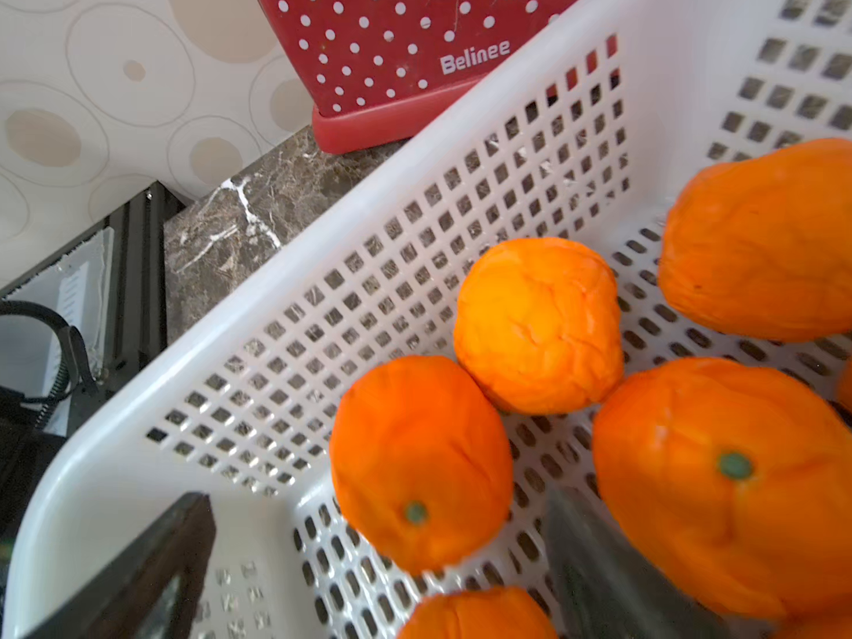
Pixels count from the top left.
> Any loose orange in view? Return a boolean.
true
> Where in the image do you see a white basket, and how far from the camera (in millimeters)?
[241, 305], 146 mm
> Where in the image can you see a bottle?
I'd need a view that shows the bottle, and this one doesn't.
